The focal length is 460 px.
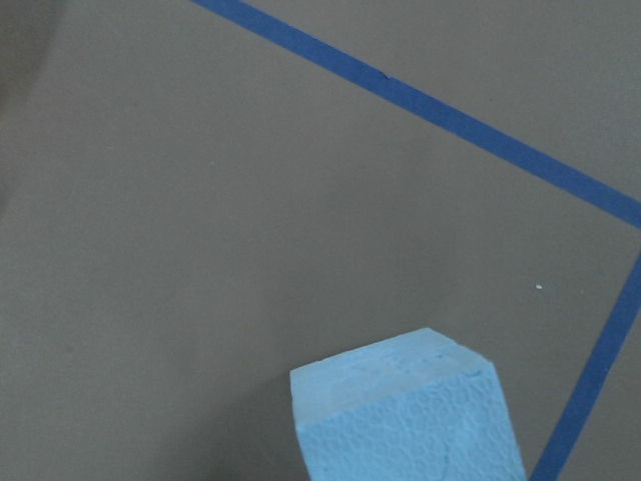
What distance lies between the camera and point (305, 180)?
0.193 meters

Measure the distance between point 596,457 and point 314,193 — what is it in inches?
6.08

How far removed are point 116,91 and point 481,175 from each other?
157 millimetres

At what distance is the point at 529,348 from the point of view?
187 millimetres

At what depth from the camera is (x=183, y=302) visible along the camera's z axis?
192mm

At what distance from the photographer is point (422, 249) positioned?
0.190 meters

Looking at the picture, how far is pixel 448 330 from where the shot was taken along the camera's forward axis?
0.188 metres

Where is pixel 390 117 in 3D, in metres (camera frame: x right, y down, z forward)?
(0.029, -0.052, 0.193)

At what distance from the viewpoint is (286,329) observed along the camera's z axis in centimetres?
19.0

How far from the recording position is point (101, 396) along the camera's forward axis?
7.52 inches

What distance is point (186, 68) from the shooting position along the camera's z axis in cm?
19.7

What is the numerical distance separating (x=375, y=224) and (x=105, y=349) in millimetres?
122

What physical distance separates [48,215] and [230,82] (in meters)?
0.095

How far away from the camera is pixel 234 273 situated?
19.2 cm

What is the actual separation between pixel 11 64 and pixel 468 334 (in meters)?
0.224

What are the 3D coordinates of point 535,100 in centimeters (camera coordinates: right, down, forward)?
(8.9, -5.9, 19.2)

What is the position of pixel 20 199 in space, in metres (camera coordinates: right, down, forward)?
(-0.127, -0.018, 0.196)

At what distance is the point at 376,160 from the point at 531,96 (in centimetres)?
6.9
